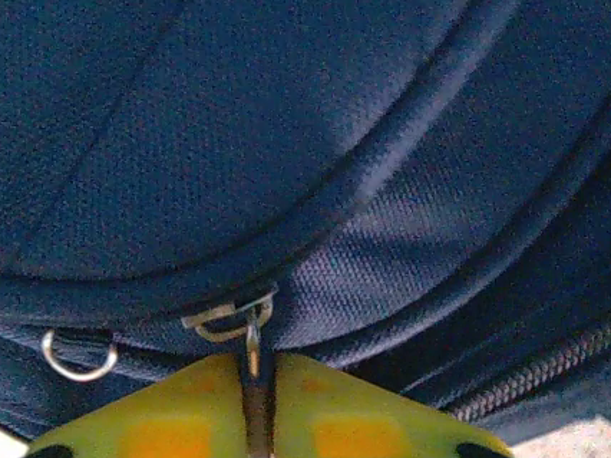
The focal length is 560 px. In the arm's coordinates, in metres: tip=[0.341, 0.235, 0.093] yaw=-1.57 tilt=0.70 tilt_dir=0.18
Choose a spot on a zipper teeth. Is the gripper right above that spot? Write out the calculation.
Zipper teeth: at (478, 401)
Going straight down, the gripper lands at: (261, 386)
Gap right in the picture ≈ 0.039 m
Gap up in the picture ≈ -0.005 m
Picture right, in the arm's axes = (cos(yaw), sin(yaw)) = (cos(-1.57), sin(-1.57)) = (0.001, -1.000)
Picture up, in the arm's axes = (-sin(yaw), cos(yaw)) = (1.000, 0.001)
Move = gap right × picture right + gap up × picture up = 0.039 × (0.001, -1.000) + (-0.005) × (1.000, 0.001) = (-0.005, -0.039) m
New position = tip + move = (0.341, 0.235) + (-0.005, -0.039) = (0.336, 0.196) m
Length of the move = √((-0.005)² + (-0.039)²) = 0.039 m
Lined up (within 0.02 m)? 0.039 ≥ 0.02, so no
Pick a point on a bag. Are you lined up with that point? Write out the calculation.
Bag: at (134, 86)
Going straight down, the gripper lands at: (261, 386)
Gap right in the picture ≈ -0.016 m
Gap up in the picture ≈ 0.046 m
Picture right, in the arm's axes = (cos(yaw), sin(yaw)) = (cos(-1.57), sin(-1.57)) = (0.001, -1.000)
Picture up, in the arm's axes = (-sin(yaw), cos(yaw)) = (1.000, 0.001)
Move = gap right × picture right + gap up × picture up = -0.016 × (0.001, -1.000) + 0.046 × (1.000, 0.001) = (0.046, 0.016) m
New position = tip + move = (0.341, 0.235) + (0.046, 0.016) = (0.387, 0.251) m
Length of the move = √(0.046² + 0.016²) = 0.049 m
Lined up (within 0.02 m)? 0.049 ≥ 0.02, so no
